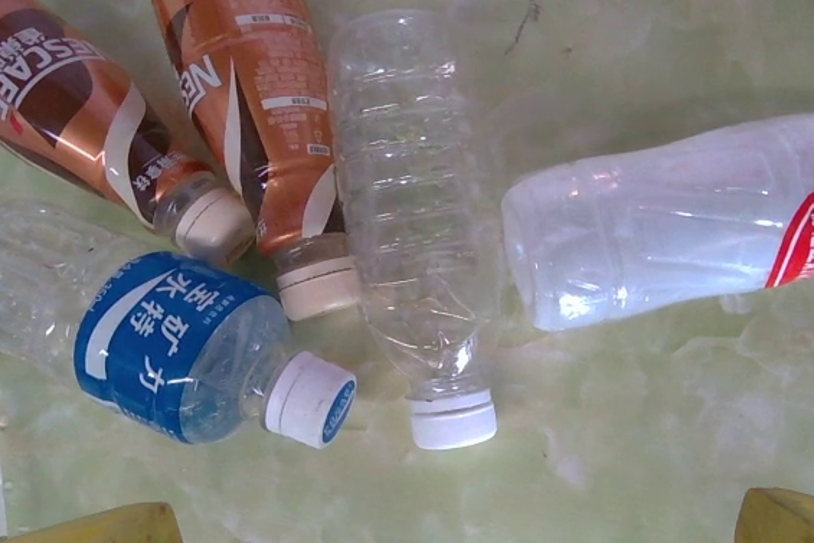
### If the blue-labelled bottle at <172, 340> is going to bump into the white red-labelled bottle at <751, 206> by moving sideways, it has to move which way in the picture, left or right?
right

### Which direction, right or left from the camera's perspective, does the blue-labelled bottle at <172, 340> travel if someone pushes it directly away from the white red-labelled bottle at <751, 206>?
left

